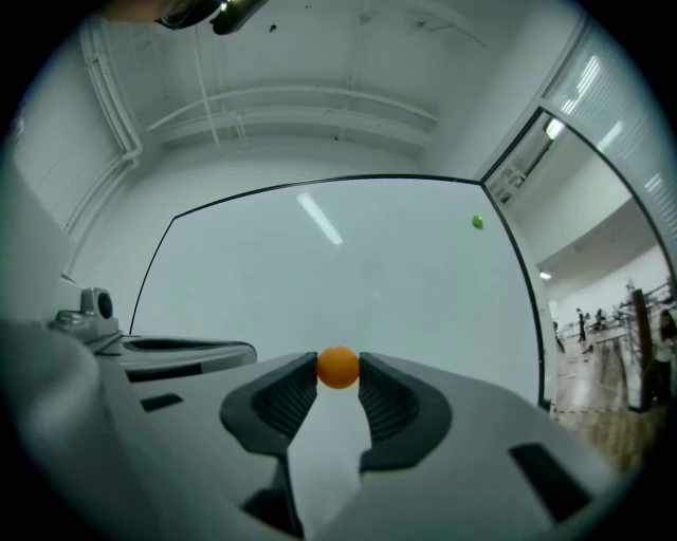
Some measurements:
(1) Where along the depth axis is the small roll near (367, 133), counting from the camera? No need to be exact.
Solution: I can't find the small roll in this picture.
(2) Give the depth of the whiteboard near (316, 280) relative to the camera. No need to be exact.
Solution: 29 centimetres.
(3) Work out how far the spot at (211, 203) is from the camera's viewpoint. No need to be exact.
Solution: 47 centimetres.
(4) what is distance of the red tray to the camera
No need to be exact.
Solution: I can't spot any red tray.
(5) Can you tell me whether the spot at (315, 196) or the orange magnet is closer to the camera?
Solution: The orange magnet.
